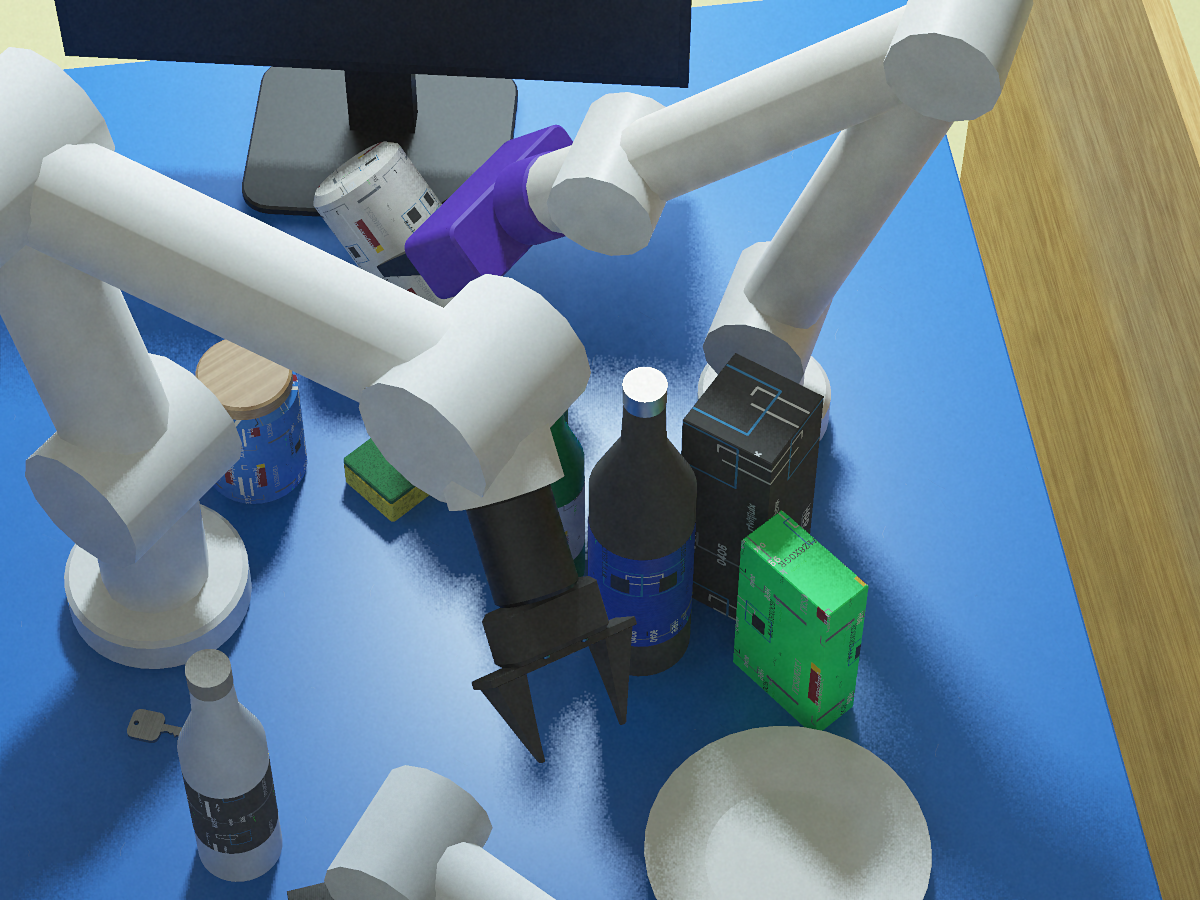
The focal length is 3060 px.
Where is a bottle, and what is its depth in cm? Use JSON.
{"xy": [645, 528], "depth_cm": 210.8}
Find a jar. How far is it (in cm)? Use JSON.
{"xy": [257, 422], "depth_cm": 226.8}
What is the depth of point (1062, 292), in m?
2.572
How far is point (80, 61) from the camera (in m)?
3.762
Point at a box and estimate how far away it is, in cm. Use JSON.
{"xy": [799, 622], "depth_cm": 214.0}
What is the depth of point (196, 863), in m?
2.162
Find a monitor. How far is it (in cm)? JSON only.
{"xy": [387, 71], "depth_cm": 249.7}
